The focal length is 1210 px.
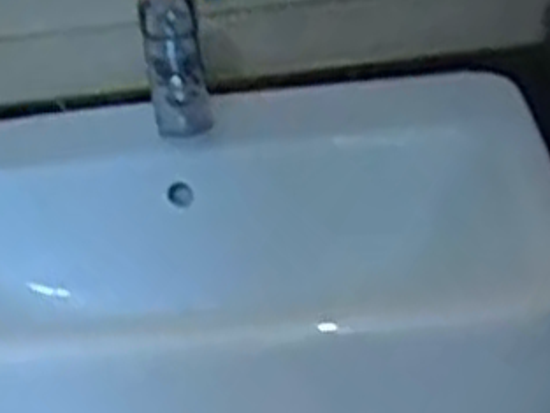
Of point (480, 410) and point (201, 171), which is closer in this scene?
point (480, 410)

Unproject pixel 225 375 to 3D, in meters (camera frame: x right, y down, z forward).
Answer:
(-0.031, 0.106, 0.757)

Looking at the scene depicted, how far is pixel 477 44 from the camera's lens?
1.00 meters

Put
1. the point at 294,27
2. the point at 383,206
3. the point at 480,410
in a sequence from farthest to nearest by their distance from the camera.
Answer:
the point at 294,27, the point at 383,206, the point at 480,410

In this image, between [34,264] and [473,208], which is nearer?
[473,208]

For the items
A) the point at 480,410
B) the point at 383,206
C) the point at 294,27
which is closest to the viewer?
the point at 480,410

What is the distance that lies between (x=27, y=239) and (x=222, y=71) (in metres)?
0.27

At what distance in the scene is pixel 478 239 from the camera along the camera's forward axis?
75.0cm

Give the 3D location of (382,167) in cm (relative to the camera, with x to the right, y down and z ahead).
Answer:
(7.0, -2.5, 79.9)

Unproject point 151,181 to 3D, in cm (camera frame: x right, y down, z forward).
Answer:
(-9.7, -1.9, 95.7)

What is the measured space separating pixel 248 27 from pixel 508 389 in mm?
518

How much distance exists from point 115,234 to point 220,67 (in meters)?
0.25

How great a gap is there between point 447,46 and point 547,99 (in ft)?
0.45

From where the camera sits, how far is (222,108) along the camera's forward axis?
0.99m

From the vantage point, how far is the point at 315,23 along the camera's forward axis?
1074 mm

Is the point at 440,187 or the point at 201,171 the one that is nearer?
the point at 440,187

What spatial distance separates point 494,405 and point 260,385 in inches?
5.72

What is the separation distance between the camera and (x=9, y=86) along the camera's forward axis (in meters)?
1.32

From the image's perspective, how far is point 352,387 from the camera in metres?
0.74

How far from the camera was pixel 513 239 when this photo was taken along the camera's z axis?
721mm

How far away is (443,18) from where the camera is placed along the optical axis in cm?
101.1

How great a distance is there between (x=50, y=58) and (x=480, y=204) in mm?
648

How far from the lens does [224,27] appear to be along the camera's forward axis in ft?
3.68
